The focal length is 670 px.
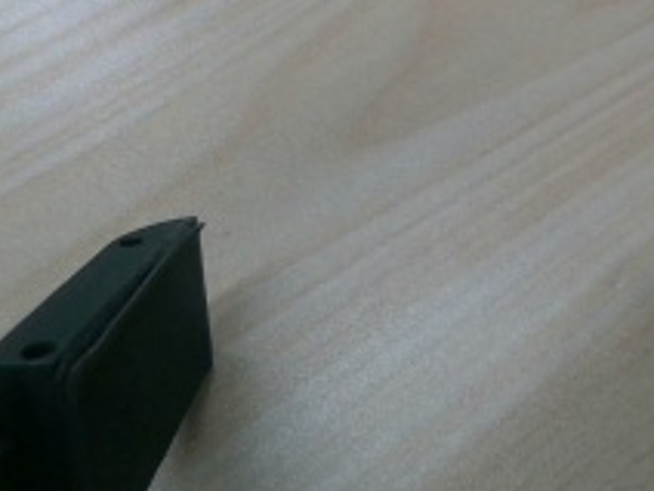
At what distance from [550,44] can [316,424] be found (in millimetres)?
86

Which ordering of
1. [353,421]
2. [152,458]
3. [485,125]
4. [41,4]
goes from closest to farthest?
[152,458] < [353,421] < [485,125] < [41,4]

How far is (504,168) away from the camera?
4.62 inches

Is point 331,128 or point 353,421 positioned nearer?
point 353,421

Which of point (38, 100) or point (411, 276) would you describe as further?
point (38, 100)

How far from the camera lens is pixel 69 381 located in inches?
2.50

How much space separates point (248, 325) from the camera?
0.11 meters

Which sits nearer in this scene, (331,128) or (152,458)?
(152,458)

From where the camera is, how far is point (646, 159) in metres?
0.12

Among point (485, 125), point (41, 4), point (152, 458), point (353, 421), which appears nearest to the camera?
point (152, 458)

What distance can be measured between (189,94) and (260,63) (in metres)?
0.01

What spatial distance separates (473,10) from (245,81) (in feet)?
0.16

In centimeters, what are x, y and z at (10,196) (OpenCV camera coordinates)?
(-5.5, -0.9, 12.5)

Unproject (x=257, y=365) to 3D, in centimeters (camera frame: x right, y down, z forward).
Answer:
(-1.0, 1.8, 10.6)

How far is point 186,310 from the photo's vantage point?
0.09 meters

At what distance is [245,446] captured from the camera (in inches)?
3.99

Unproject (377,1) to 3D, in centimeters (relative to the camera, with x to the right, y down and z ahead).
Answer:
(1.1, -5.1, 13.8)

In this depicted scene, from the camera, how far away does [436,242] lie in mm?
112

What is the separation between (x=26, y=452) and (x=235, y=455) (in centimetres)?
3.9

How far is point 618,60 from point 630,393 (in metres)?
0.07

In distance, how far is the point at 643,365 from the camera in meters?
0.10

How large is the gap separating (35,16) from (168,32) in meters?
0.03

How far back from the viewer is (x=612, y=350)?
0.332 feet
